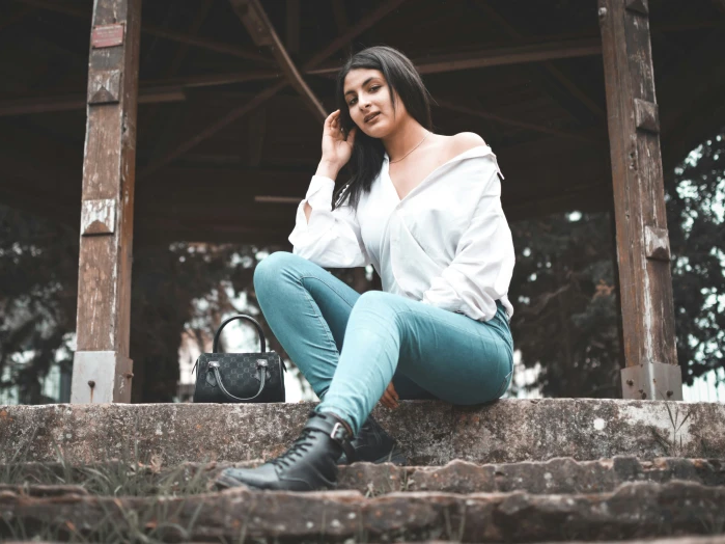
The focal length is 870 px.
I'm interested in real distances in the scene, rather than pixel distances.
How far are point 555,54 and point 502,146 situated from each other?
2.26 metres

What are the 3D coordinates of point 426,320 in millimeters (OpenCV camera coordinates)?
(180, 135, 2432)

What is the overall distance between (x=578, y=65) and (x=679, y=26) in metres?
1.22

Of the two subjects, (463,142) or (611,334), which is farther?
(611,334)

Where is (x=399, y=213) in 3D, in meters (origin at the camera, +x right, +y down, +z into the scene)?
(0.12, -0.19, 2.86)

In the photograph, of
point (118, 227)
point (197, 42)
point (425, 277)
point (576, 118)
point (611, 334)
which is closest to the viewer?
point (425, 277)

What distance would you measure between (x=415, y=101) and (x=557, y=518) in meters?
1.71

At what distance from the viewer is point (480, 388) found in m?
2.65

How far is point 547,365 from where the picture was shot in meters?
9.51

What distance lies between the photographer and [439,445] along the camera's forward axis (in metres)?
2.80

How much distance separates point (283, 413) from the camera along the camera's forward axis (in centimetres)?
282

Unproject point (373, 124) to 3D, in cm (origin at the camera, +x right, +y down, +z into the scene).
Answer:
(4, -51, 301)

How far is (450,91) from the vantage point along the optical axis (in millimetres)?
7208

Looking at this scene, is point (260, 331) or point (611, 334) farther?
point (611, 334)

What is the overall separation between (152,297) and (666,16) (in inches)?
217

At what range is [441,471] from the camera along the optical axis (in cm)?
215

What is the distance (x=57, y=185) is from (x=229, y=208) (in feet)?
5.04

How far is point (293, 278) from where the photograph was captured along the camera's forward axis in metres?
2.62

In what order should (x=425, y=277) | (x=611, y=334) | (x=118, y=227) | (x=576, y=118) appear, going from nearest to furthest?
(x=425, y=277) → (x=118, y=227) → (x=576, y=118) → (x=611, y=334)

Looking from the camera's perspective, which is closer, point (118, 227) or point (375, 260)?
point (375, 260)

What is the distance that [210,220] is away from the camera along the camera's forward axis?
819 centimetres

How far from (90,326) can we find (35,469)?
1.52 m

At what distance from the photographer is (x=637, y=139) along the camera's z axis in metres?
4.16
